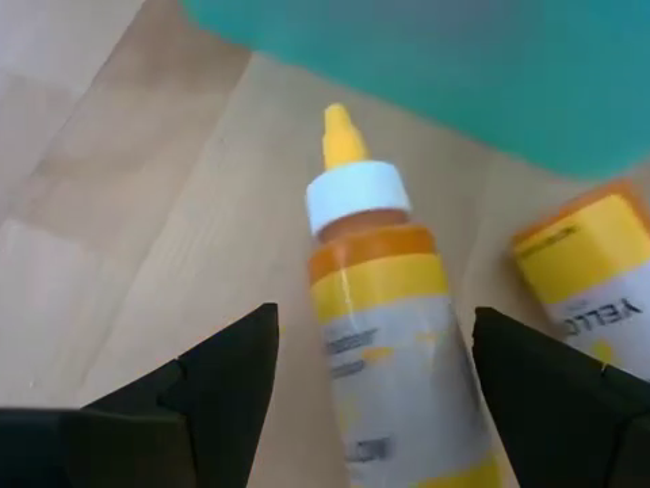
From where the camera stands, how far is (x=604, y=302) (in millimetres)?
103

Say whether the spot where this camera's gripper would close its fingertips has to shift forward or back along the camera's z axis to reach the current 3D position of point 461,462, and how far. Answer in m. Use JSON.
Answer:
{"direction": "back", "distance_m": 0.024}

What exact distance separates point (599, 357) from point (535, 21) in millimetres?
84

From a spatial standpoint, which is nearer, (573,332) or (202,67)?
(573,332)

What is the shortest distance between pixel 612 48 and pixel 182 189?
127 mm

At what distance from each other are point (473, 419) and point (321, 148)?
9.7cm

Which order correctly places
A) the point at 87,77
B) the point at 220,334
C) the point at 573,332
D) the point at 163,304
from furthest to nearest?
the point at 87,77 → the point at 163,304 → the point at 573,332 → the point at 220,334

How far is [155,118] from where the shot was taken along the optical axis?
0.153 metres

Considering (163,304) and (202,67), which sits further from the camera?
(202,67)

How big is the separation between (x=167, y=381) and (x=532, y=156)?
13.2cm

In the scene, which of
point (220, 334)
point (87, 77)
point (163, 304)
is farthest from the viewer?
point (87, 77)

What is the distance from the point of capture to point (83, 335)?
0.425 feet

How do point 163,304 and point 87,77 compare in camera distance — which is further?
point 87,77

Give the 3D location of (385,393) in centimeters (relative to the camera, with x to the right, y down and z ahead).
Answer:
(1.2, 3.1, 8.9)

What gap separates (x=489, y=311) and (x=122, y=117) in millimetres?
134

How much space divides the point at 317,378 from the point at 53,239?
94mm

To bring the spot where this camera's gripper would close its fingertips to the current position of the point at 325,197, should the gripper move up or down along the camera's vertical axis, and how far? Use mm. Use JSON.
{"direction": "up", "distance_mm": 31}

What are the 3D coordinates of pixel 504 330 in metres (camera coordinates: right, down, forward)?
(0.037, 0.018, 0.090)

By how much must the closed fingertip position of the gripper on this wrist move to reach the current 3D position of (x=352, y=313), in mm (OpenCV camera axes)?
(-6, -5, -15)

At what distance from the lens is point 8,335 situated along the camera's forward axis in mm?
130

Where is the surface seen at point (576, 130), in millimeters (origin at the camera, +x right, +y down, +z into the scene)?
(75, -34, 130)

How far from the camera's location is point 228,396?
0.072 metres

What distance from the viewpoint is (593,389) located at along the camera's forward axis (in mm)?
64

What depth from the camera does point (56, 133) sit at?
151 mm

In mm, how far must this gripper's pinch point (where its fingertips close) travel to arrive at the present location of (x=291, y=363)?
32

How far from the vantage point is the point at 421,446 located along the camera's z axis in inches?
3.37

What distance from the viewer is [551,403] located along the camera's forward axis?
0.072 meters
